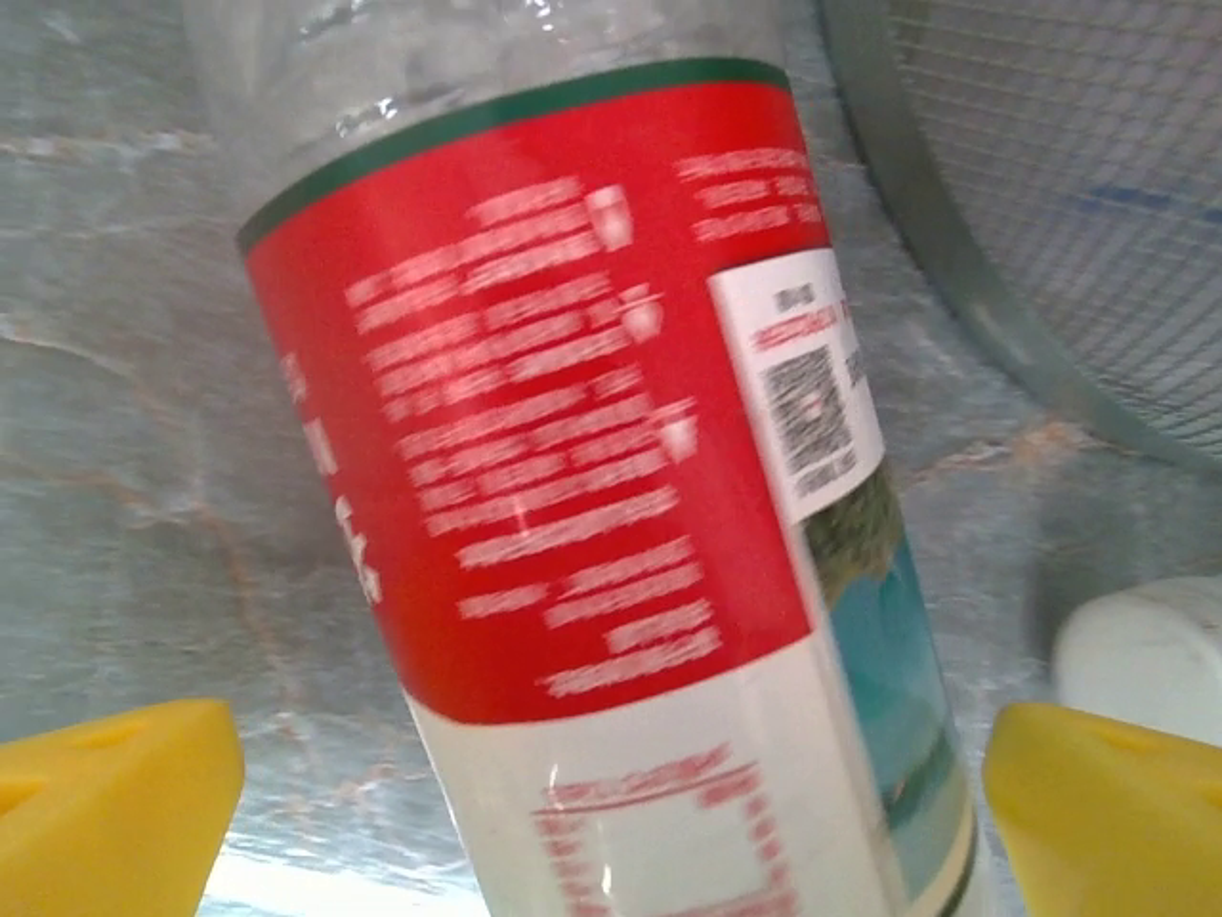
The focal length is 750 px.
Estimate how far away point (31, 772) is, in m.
0.07
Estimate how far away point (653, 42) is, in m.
0.07
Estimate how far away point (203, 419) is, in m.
0.11
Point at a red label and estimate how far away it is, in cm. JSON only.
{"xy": [489, 306], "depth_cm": 6.7}
